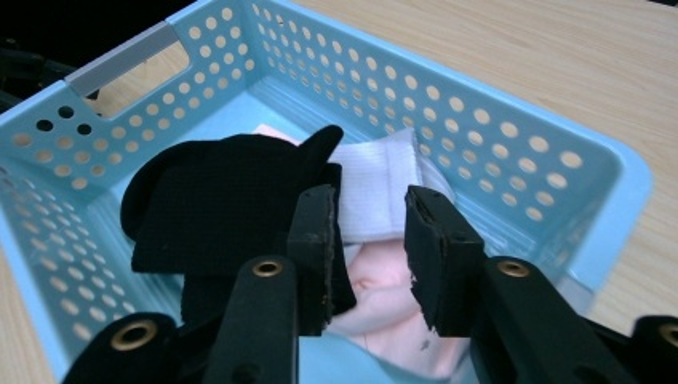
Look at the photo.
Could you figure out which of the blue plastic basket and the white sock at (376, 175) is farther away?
The white sock.
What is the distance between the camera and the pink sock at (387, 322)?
Around 18.1 cm.
